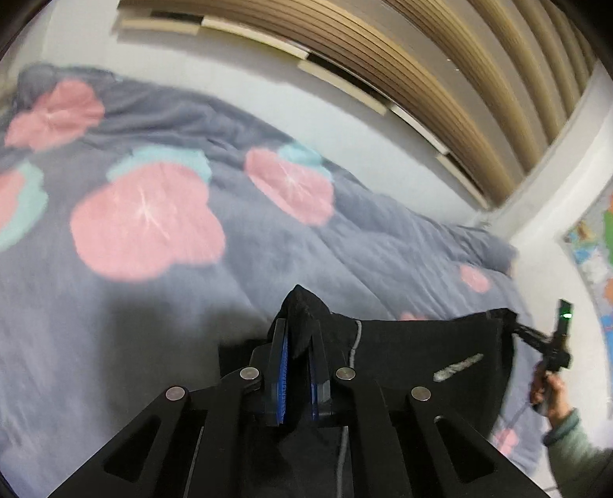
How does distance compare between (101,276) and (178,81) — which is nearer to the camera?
(101,276)

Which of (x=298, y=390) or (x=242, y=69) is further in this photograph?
(x=242, y=69)

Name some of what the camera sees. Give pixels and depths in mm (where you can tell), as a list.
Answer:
- coloured map [603,268]
- grey drawstring [357,339]
- greenish sleeve [575,445]
- pale wall [234,72]: 412 mm
- black garment [422,347]
- slatted wooden panel [422,61]

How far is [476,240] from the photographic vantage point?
2.429 feet

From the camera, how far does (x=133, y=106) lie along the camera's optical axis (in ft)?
1.119

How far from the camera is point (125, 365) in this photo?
0.541 feet

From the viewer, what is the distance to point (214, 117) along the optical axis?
0.439 meters

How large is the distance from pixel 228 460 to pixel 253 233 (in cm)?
33.8

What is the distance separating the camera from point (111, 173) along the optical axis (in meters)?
0.271

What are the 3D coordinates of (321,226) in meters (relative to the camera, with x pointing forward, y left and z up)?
(0.482, -0.030, 0.045)

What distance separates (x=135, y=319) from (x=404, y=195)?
0.780 metres

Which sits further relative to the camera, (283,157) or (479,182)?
(479,182)

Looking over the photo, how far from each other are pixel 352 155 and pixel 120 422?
27.93 inches

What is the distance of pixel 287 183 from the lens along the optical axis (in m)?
0.475

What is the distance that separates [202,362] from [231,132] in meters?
0.451

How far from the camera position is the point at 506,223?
736 mm

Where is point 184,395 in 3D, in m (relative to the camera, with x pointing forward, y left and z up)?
(0.058, 0.038, -0.045)

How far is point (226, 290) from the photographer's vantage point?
0.930ft
